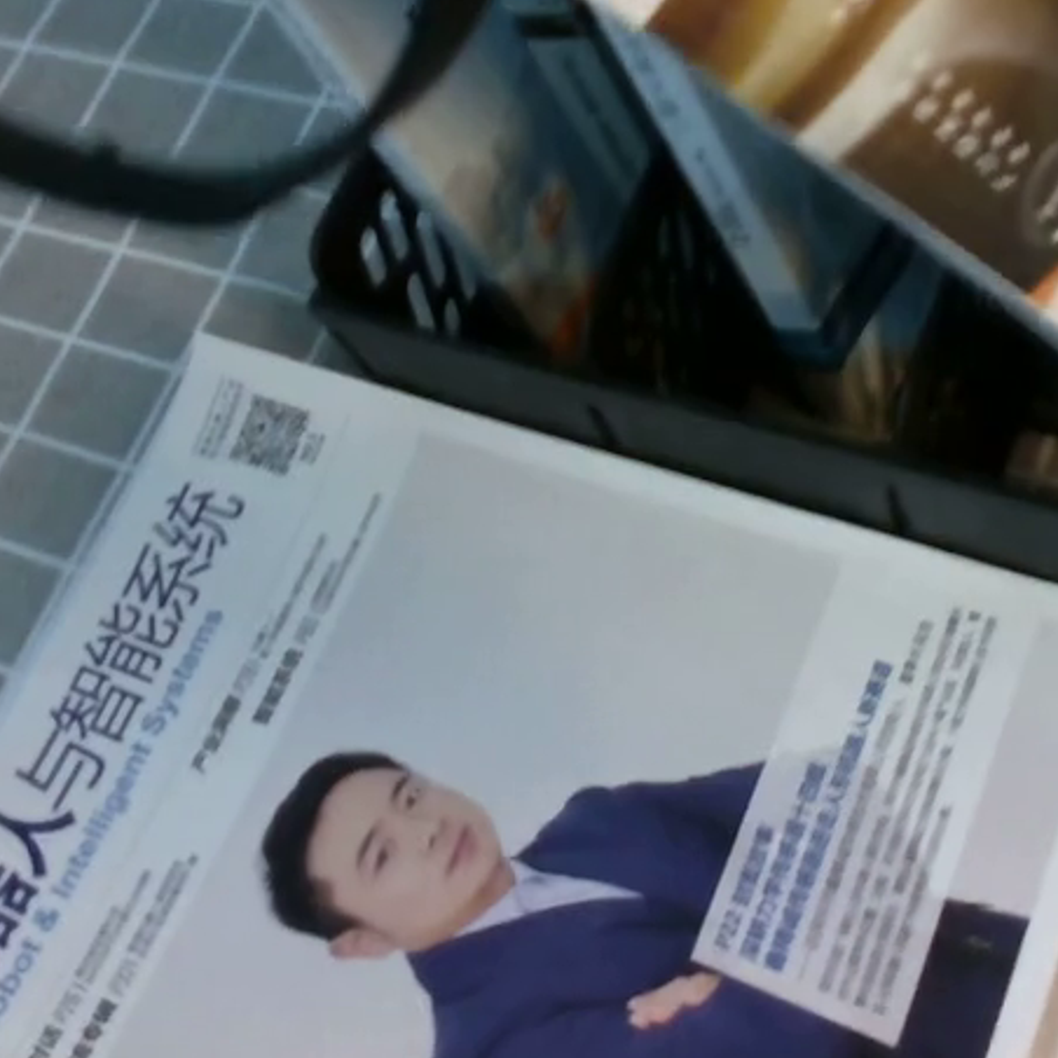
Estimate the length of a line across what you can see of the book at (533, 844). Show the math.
Real span ~ 29.5 cm
Edge pixels: (6, 690), (1044, 994)
Span in pixels = sqrt((1044 - 6)**2 + (994 - 690)**2) = 1082 px
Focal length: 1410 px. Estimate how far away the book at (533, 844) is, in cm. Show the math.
Depth = focal length * real span / span in pixels = 1410 * 29.5 / 1082 = 38.4 cm
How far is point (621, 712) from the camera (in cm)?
36.4
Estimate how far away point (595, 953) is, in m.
0.342
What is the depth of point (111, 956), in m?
0.373
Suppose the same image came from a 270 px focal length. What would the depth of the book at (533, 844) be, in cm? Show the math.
Depth = focal length * real span / span in pixels = 270 * 29.5 / 1082 = 7.4 cm
